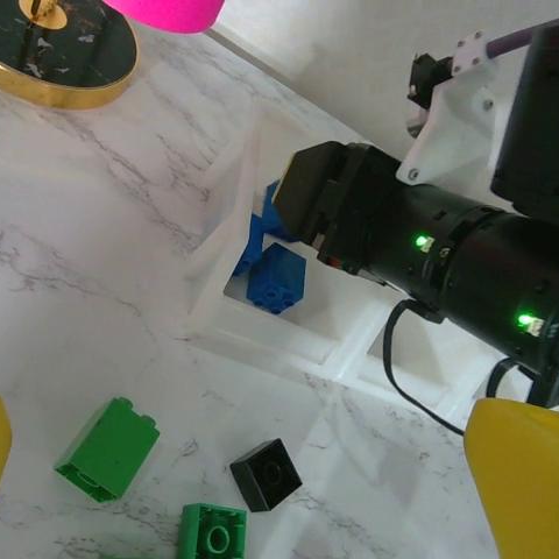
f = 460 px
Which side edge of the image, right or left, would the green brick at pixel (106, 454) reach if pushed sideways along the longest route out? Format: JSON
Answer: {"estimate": "right"}
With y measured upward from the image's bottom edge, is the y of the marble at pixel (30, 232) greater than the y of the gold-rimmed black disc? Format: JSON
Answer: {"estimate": "no"}
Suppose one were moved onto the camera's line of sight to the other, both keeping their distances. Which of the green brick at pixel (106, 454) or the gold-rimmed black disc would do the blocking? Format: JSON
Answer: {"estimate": "the green brick"}
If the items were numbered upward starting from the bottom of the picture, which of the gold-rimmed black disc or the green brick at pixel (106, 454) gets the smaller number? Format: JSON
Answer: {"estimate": "the green brick"}
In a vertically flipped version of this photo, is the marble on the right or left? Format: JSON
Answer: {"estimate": "left"}
